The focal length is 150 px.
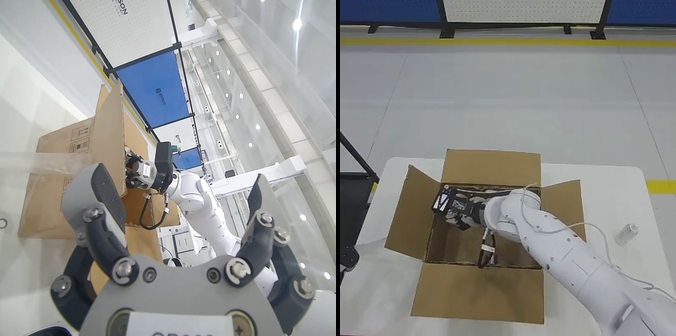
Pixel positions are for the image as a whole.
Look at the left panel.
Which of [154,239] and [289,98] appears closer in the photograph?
[154,239]

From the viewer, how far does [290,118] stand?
4202mm

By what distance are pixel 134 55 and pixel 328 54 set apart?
4.351 meters

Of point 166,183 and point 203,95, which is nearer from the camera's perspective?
point 166,183

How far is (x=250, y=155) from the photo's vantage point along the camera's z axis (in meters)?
6.053

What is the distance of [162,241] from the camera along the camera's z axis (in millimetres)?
2638

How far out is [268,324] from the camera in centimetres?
4.2

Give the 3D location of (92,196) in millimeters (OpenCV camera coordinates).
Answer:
(-41, 16, 87)

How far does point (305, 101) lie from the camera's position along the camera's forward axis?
12.532 feet

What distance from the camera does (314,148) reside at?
12.521ft

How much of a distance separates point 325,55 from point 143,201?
523.9cm

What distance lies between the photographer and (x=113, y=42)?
1.987 metres

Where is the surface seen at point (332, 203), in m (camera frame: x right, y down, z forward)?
(4.229, 0.914, 3.333)

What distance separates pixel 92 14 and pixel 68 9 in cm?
27.9

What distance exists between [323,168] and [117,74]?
538.9 cm

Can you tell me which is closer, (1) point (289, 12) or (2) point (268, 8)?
(1) point (289, 12)

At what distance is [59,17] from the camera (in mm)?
1517

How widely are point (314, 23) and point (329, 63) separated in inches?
41.12

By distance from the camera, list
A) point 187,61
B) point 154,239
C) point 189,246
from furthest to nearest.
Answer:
point 187,61
point 189,246
point 154,239

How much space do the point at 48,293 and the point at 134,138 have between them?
0.442 meters

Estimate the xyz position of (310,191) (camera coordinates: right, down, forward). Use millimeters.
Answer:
(4127, 683, 3928)

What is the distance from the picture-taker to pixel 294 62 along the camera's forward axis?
3.760 metres

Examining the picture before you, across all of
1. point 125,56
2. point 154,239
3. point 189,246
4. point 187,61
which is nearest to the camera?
point 154,239
